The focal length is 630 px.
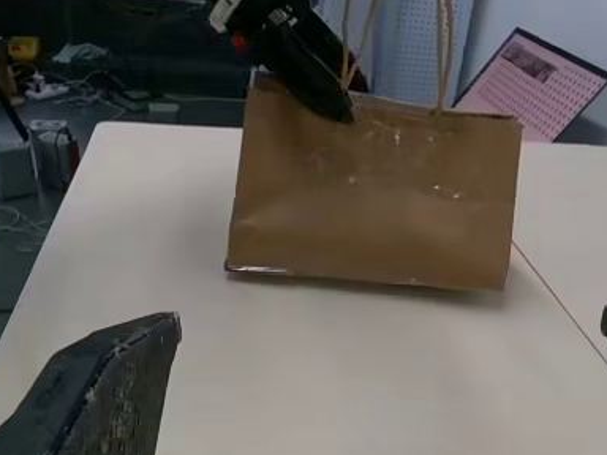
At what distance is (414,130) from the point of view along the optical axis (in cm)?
44.0

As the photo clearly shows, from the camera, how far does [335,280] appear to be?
1.493ft

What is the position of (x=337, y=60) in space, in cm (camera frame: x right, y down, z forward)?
(2.4, -11.5, 43.9)

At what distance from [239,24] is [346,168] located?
117mm

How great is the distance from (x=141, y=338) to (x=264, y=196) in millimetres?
354

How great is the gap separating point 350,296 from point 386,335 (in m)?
0.047

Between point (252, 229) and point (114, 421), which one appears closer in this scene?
point (114, 421)

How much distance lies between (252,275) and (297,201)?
0.213 feet

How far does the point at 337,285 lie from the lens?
1.479 ft

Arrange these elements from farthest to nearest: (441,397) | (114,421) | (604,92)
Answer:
(604,92) > (441,397) > (114,421)

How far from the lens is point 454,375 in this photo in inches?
14.74

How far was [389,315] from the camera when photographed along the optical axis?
425mm

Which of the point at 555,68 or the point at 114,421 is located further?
the point at 555,68

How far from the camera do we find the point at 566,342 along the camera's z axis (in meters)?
0.411

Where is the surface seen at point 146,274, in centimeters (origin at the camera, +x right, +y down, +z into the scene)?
(-11.2, 3.4, 44.8)

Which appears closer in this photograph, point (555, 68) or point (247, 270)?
point (247, 270)

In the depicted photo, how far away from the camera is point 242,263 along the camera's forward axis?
17.36 inches

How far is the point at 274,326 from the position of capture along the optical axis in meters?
0.406

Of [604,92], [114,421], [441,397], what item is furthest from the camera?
[604,92]

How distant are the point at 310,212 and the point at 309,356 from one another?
10.6 centimetres

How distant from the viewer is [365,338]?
401 millimetres

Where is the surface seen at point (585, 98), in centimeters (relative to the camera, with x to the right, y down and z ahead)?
(43.6, -19.9, 95.6)

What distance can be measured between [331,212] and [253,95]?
9.6 cm
